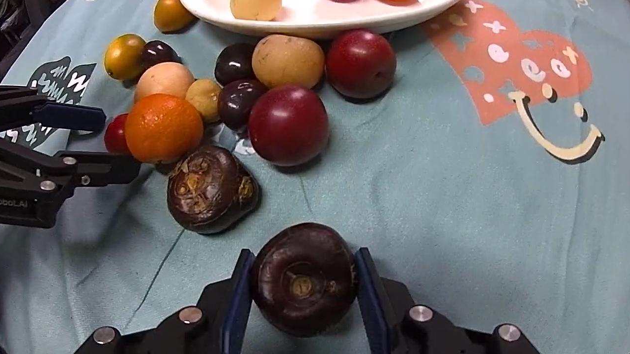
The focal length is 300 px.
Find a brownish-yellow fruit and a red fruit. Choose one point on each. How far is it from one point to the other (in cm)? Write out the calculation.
Brownish-yellow fruit: pixel (122, 55), depth: about 18.9 cm
Red fruit: pixel (287, 124), depth: about 13.4 cm
Difference across the image: about 15.1 cm
Depth difference = 18.9 - 13.4 = 5.5 cm
Straight-line distance = sqrt(difference across the image^2 + depth difference^2) = sqrt(15.1^2 + 5.5^2) = 16.1 cm
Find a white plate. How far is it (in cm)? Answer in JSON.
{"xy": [309, 12], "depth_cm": 20.1}
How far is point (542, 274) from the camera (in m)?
0.116
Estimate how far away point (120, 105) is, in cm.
20.1
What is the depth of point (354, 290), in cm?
10.6
